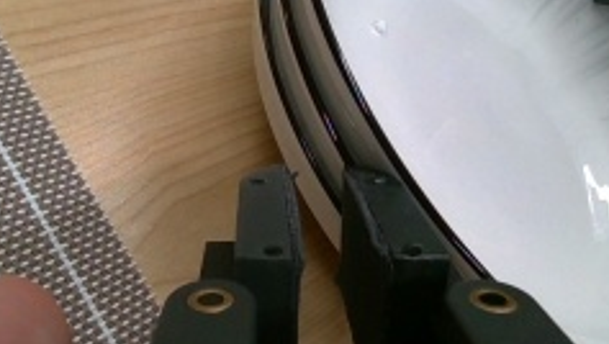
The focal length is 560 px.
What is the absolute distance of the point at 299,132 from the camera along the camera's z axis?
0.364 ft

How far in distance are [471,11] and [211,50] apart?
0.325 ft

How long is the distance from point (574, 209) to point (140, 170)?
138mm

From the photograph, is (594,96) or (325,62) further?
(594,96)

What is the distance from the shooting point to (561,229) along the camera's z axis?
178mm

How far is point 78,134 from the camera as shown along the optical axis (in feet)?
0.408

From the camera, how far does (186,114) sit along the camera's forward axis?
144 mm

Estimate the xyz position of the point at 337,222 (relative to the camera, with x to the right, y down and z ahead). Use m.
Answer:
(0.006, 0.010, 0.109)

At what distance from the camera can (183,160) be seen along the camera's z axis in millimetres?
137

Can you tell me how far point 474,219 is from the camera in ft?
0.526

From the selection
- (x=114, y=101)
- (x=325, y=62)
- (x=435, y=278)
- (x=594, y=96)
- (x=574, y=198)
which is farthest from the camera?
(x=594, y=96)

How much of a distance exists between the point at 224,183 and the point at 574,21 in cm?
15.9

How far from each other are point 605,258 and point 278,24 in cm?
12.9

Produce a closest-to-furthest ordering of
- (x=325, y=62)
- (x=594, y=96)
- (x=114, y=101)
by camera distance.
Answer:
(x=325, y=62) → (x=114, y=101) → (x=594, y=96)

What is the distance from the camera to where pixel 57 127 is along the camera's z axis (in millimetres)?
122

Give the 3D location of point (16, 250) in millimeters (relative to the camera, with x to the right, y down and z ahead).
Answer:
(-56, 15, 105)

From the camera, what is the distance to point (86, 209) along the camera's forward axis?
4.59 inches

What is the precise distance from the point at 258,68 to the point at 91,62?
0.042 meters

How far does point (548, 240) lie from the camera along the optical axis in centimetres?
17.3

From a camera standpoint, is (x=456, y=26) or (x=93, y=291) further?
(x=456, y=26)

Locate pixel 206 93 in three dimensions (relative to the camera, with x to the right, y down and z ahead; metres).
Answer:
(-0.027, -0.021, 0.152)

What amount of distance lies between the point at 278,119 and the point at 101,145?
42 millimetres

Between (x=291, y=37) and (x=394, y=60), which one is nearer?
(x=291, y=37)
